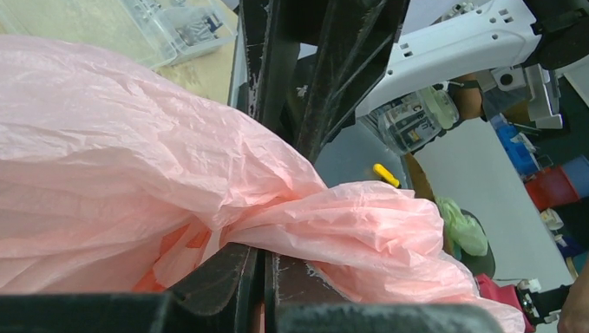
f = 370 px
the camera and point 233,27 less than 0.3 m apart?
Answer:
no
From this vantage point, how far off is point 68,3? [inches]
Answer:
That's 13.6 in.
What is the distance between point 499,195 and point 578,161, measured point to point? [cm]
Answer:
About 48.6 cm.
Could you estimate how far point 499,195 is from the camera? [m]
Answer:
It's 2.350 m away.
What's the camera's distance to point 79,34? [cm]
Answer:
34.0 cm from the camera.
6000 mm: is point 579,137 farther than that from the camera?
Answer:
no
